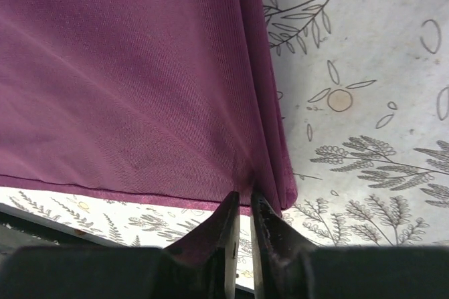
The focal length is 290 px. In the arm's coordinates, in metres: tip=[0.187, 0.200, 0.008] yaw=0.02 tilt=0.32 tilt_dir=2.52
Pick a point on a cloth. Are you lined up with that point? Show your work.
Cloth: at (120, 106)
Going straight down, the gripper lands at: (245, 195)
Error right in the image ≈ -0.062 m
Error up in the image ≈ 0.043 m
Image right, in the arm's axes = (cos(yaw), sin(yaw)) = (cos(0.02), sin(0.02)) = (1.000, 0.020)
Image up, in the arm's axes = (-sin(yaw), cos(yaw)) = (-0.020, 1.000)
Move = error right × image right + error up × image up = -0.062 × (1.000, 0.020) + 0.043 × (-0.020, 1.000) = (-0.063, 0.042) m
Target = tip + move = (0.187, 0.200) + (-0.063, 0.042) = (0.124, 0.242) m
Length of the move = √((-0.063)² + 0.042²) = 0.076 m
Lined up (within 0.02 m)? 0.076 ≥ 0.02, so no
